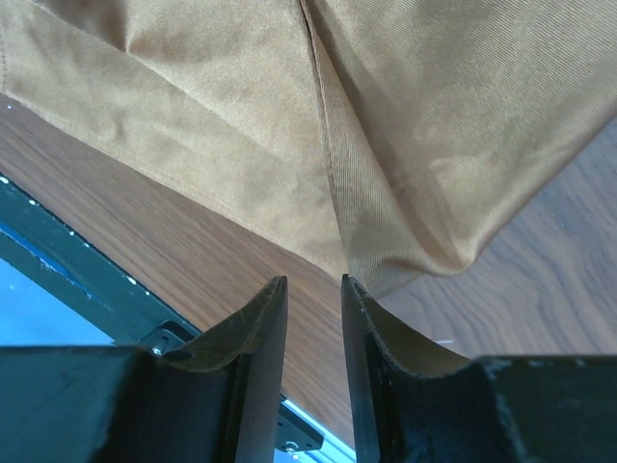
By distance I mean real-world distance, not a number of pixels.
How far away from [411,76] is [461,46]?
0.019m

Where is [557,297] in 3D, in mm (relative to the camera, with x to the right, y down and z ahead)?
(120, 30, 187)

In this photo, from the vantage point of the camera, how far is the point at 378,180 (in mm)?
144

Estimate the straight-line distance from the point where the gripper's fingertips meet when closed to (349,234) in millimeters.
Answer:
24

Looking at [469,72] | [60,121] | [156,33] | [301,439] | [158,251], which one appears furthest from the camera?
[301,439]

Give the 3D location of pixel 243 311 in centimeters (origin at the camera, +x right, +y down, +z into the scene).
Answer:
(-2.0, 2.0, 10.4)

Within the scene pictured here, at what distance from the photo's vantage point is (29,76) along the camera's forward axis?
204mm

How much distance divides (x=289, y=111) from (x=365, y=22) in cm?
4.6

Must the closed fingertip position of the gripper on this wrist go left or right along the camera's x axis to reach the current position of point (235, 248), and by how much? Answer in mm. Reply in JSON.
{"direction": "left", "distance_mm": 50}

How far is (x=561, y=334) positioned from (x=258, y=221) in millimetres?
176

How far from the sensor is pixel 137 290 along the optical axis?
0.312 metres

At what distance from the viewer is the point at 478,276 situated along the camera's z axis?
0.639 ft

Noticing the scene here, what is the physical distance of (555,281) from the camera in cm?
18.1

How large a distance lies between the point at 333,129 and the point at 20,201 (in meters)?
0.270

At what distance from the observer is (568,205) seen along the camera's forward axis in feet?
0.513

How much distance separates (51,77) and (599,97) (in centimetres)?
25.1

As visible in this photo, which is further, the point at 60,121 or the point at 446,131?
the point at 60,121

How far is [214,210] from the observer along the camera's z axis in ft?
0.724

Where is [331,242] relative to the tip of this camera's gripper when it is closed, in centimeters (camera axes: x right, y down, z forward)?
(1.0, -1.5, 5.9)

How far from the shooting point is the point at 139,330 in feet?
1.149

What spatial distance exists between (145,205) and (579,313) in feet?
0.840

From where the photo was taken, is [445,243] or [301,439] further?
[301,439]

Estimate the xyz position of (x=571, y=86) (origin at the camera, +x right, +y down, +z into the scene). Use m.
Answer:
(0.087, -0.051, 0.127)

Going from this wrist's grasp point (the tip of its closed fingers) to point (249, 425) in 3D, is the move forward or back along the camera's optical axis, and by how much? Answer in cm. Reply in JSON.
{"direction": "back", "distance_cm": 8.2}

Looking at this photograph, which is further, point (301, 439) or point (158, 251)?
point (301, 439)

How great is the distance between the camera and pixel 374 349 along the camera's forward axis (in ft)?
0.255

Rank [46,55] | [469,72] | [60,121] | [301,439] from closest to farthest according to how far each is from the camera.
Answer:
[469,72] → [46,55] → [60,121] → [301,439]
